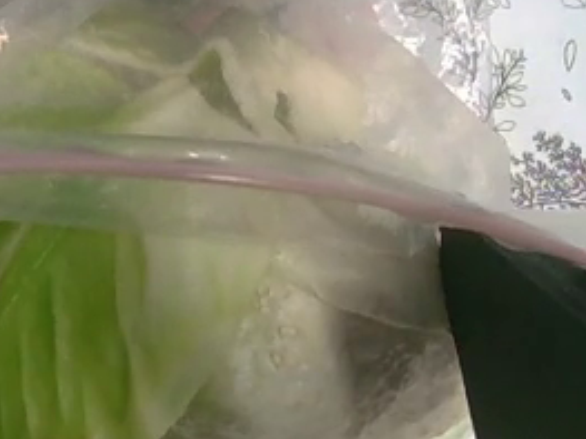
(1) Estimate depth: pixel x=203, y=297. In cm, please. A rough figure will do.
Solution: Approximately 13 centimeters
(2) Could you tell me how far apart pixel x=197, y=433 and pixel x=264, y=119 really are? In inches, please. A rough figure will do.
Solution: Approximately 2 inches
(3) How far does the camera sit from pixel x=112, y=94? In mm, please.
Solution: Approximately 136 millimeters
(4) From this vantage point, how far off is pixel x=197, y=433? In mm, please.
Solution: Approximately 138 millimeters
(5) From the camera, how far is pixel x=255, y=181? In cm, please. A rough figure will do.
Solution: Approximately 13 centimeters
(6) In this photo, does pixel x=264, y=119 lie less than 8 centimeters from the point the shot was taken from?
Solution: No
